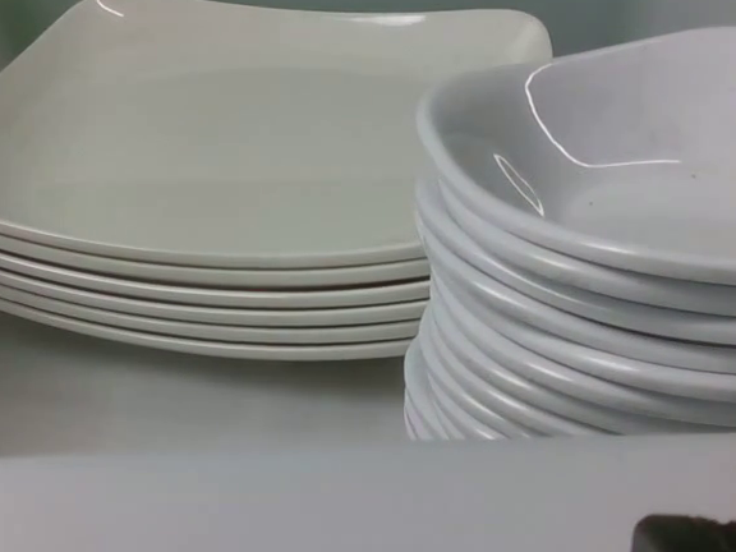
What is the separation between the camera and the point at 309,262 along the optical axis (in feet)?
1.156

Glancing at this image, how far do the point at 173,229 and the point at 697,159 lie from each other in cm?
19.1

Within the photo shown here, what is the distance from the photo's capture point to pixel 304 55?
55.1cm

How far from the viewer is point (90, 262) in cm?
37.8

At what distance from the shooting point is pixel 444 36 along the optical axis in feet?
1.774

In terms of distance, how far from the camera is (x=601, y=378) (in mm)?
226

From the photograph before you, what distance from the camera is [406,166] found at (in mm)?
461

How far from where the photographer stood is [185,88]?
0.526m

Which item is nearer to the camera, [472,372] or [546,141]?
[472,372]

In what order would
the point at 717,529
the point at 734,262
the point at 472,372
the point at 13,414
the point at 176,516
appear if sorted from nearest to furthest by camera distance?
1. the point at 717,529
2. the point at 176,516
3. the point at 734,262
4. the point at 472,372
5. the point at 13,414

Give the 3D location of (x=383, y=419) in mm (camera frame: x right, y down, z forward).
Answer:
(5, 46, 370)

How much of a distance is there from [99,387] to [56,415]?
0.020m

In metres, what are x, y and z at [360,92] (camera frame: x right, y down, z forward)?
(-0.003, -0.083, 0.523)

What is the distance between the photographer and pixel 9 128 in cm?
47.4

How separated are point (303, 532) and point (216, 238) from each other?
0.280 metres

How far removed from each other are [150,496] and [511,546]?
44 mm

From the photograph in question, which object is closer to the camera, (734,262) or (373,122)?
(734,262)
